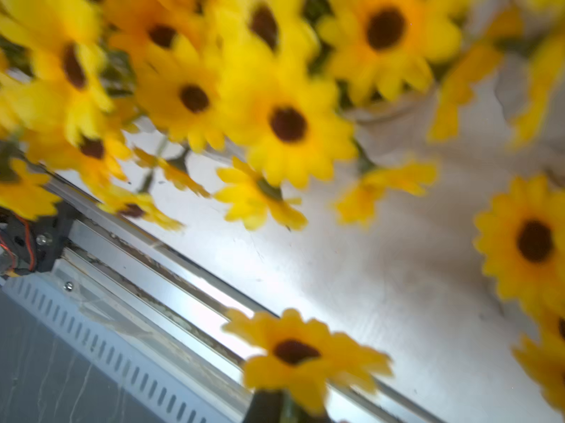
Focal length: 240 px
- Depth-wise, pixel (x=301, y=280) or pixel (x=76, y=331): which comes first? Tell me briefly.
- Between pixel (x=301, y=280) and pixel (x=76, y=331), the lens is nearest to pixel (x=301, y=280).
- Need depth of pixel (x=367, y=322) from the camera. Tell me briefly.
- Looking through the camera, pixel (x=367, y=322) is about 18.5 cm away.
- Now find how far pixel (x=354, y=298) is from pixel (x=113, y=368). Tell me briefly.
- From pixel (x=113, y=368) to pixel (x=354, y=298) it is 23.8 cm.
